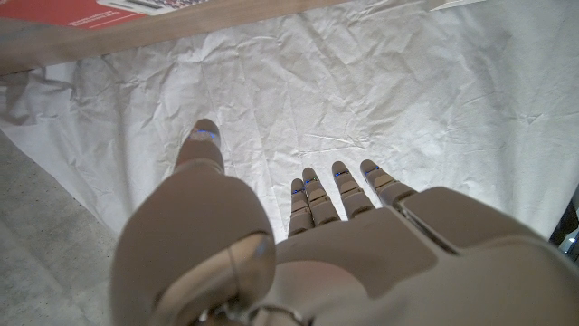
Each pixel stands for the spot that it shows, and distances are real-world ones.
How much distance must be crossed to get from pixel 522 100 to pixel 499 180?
200 mm

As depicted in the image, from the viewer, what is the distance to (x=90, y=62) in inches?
24.36

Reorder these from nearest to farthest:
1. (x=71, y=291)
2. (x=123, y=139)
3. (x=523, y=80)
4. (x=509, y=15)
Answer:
(x=509, y=15), (x=523, y=80), (x=123, y=139), (x=71, y=291)

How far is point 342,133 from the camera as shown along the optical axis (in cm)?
58.9

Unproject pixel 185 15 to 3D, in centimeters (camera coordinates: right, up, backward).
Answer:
(-20.0, 27.7, -38.4)

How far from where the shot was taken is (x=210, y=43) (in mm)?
543

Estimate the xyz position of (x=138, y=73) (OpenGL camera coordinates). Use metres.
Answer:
(-0.447, 0.269, -0.591)

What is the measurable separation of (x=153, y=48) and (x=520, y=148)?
40.21 inches

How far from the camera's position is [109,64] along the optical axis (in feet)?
1.985

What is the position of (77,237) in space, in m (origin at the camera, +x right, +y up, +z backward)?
(-0.913, -0.255, -0.859)

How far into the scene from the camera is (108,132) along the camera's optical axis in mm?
702

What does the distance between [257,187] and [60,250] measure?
85.8 centimetres

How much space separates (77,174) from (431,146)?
49.38 inches

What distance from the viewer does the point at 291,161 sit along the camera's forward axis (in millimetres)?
645

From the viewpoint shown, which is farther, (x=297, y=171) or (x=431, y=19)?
(x=297, y=171)

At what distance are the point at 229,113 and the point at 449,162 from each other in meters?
0.655

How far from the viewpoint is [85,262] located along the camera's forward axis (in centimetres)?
88.6

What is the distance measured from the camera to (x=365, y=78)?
526mm

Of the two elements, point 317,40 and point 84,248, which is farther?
point 84,248

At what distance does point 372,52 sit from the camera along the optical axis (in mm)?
502

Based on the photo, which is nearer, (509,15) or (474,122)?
(509,15)

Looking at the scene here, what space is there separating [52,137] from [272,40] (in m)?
0.840

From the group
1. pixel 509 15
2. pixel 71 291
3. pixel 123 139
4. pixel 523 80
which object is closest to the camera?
pixel 509 15
